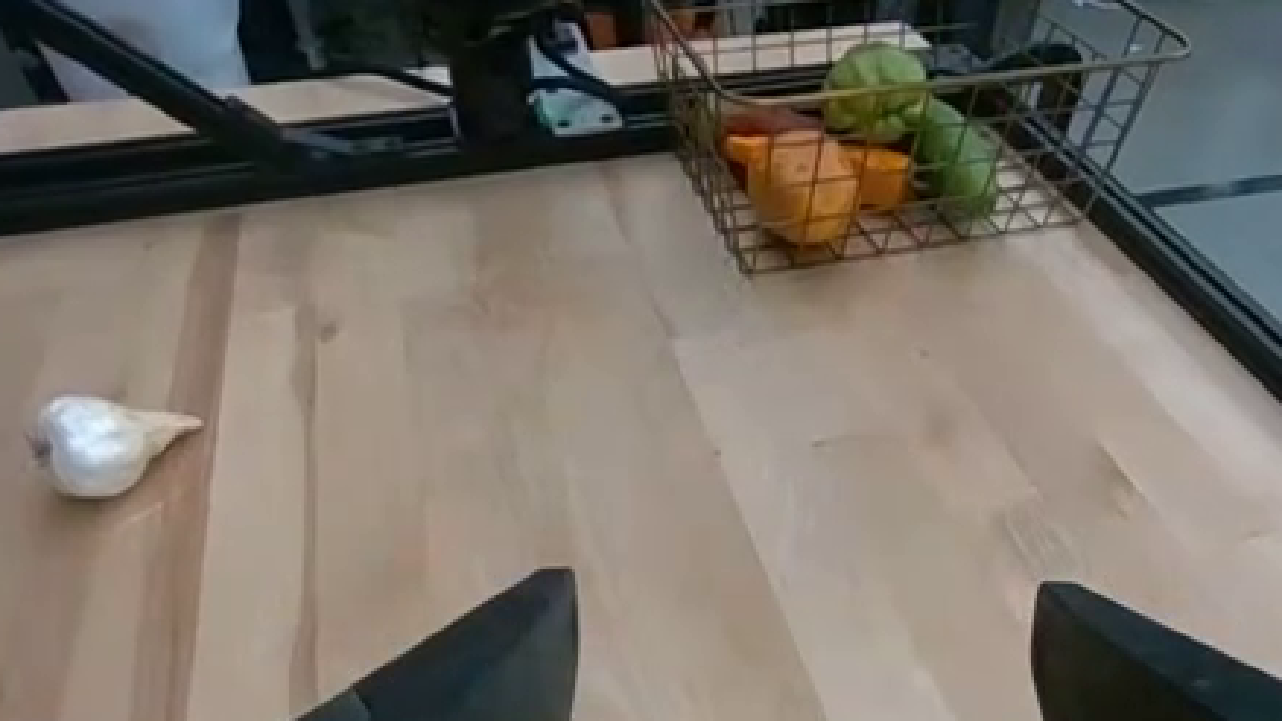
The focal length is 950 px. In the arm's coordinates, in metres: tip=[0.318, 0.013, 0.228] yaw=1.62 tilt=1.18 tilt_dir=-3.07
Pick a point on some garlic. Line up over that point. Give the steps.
Garlic: at (94, 439)
Going straight down, the gripper lands: below the image
Offset right in the image ≈ -0.296 m
Offset up in the image ≈ 0.234 m
Image right, in the arm's axes = (cos(yaw), sin(yaw)) = (cos(1.62), sin(1.62)) = (-0.049, 0.999)
Image up, in the arm's axes = (-sin(yaw), cos(yaw)) = (-0.999, -0.049)
Move = offset right · image right + offset up · image up = -0.296 · (-0.049, 0.999) + 0.234 · (-0.999, -0.049) = (-0.219, -0.307) m
New position = tip + move = (0.318, 0.013) + (-0.219, -0.307) = (0.099, -0.294) m
Distance to move = √((-0.219)² + (-0.307)²) = 0.377 m
Lined up before the move (within 0.02 m)? 0.377 ≥ 0.02, so no
